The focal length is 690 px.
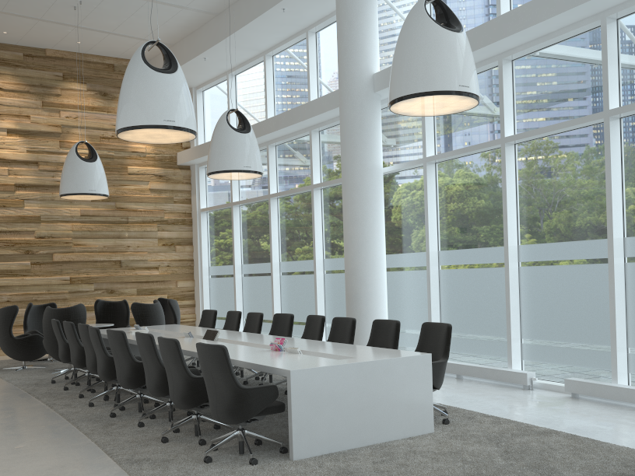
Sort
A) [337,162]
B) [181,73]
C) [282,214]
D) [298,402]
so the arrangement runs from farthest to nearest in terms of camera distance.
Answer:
[282,214] > [337,162] > [181,73] > [298,402]

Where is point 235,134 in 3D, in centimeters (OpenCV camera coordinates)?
(-124, -156, 1059)

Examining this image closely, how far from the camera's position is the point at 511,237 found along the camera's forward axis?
8940mm

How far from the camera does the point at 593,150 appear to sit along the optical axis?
7.97 m

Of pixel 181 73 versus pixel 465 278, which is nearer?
pixel 181 73

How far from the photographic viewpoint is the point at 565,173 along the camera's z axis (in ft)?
27.3

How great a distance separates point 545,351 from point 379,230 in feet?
10.7

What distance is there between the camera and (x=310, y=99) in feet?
43.0

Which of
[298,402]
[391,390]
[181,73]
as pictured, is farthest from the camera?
[181,73]

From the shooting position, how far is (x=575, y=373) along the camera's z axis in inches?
321

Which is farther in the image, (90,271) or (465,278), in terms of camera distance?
(90,271)

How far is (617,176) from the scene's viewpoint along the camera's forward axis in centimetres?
760

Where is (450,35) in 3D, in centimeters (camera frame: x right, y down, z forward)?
(122, -185, 642)

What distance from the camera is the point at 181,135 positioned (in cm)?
773

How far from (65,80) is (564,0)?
11.6m

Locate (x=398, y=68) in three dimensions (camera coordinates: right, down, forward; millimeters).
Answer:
(755, -1578, 6547)

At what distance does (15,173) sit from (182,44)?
4555 millimetres

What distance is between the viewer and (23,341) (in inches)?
467

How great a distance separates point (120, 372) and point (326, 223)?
611 centimetres

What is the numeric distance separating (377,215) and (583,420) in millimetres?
4927

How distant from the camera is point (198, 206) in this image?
55.4 ft

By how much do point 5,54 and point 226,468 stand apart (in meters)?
12.9
